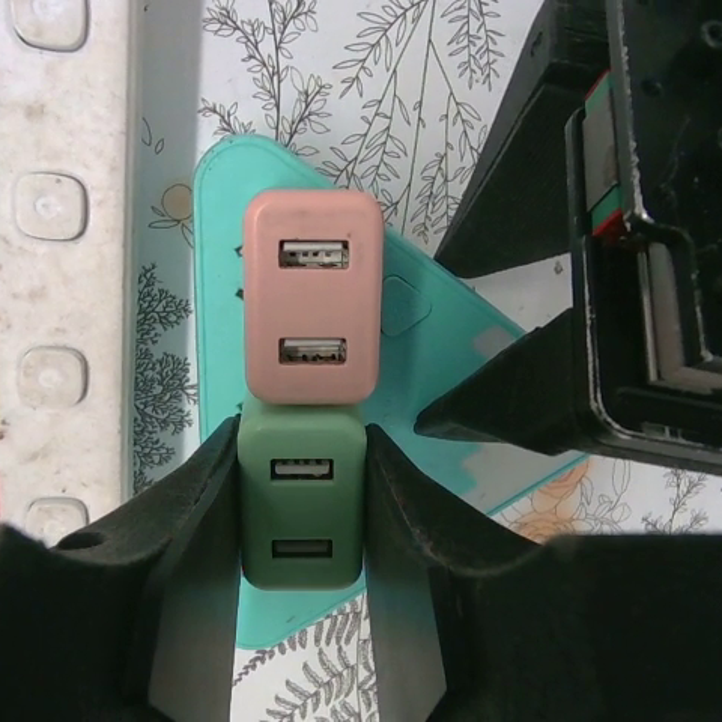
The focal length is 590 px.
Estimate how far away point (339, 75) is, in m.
0.174
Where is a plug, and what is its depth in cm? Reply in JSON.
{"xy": [313, 244], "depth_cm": 10.6}
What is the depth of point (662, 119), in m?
0.085
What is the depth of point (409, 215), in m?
0.191
